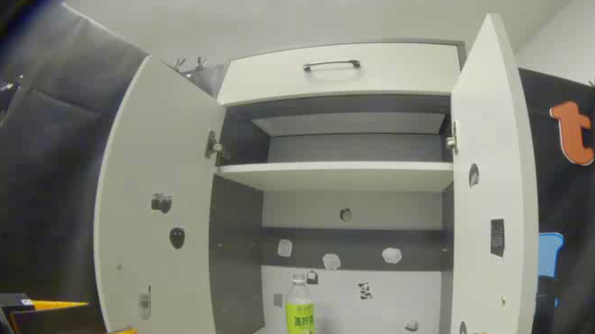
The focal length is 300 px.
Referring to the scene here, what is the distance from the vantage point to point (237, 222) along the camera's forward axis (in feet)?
2.243

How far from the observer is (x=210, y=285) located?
546 millimetres

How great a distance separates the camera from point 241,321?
622 millimetres

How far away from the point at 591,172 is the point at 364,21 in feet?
6.149

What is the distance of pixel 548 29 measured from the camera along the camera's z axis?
132.0 centimetres

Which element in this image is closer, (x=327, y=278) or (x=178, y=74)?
(x=178, y=74)

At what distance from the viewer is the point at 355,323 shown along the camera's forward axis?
66.1cm

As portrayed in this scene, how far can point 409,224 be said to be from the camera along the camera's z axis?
27.36 inches

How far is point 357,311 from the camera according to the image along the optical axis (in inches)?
26.42

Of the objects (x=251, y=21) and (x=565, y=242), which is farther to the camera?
(x=251, y=21)

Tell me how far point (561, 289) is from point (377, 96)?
905 millimetres

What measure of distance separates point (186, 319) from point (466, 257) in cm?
48.3

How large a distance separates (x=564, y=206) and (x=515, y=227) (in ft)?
2.623

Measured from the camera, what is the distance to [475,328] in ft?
0.794

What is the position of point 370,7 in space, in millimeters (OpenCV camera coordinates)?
(378, -1315, 1738)

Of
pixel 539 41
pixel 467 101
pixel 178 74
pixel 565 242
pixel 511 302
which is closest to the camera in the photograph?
pixel 511 302

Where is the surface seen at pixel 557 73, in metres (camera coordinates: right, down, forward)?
(1.523, -0.822, 1.203)

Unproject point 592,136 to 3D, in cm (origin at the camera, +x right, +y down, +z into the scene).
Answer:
(102.3, -20.6, 63.4)

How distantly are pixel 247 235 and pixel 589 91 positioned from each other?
137.6 centimetres

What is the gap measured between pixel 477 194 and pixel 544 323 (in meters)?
0.812

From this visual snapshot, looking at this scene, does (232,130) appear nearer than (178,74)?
No

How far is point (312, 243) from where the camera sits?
76.4 cm

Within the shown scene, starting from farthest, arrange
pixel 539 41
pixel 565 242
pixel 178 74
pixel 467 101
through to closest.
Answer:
pixel 539 41
pixel 565 242
pixel 178 74
pixel 467 101
